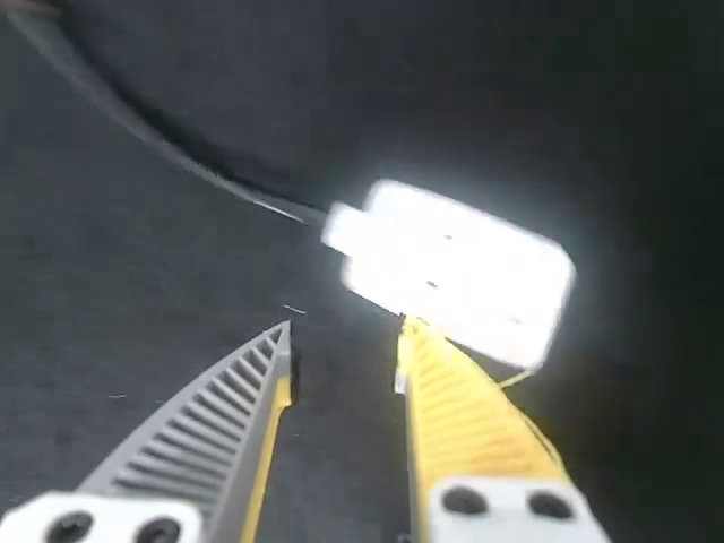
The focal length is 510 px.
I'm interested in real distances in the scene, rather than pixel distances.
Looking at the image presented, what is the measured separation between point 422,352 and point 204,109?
0.084 metres

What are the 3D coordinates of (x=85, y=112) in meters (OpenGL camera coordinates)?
(-0.069, 0.040, -0.136)

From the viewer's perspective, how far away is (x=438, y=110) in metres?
0.137

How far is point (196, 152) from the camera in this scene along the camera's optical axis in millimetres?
140

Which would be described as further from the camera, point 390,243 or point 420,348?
point 390,243

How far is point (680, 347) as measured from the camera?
0.519 ft

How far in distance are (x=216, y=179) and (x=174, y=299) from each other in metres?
0.039

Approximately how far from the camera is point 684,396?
163 millimetres

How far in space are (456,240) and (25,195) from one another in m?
0.120

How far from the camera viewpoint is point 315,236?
0.483ft

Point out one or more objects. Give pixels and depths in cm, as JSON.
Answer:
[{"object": "white corded block", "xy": [453, 272], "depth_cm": 14.5}]

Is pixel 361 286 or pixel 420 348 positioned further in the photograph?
pixel 361 286

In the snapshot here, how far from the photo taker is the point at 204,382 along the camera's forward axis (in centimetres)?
10.2

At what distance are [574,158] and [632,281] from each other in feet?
0.136

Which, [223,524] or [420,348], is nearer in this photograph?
[223,524]

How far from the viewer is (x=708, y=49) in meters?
0.132

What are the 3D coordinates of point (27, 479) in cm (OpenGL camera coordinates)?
(-10.8, -7.2, -17.3)

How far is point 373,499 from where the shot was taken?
0.176m
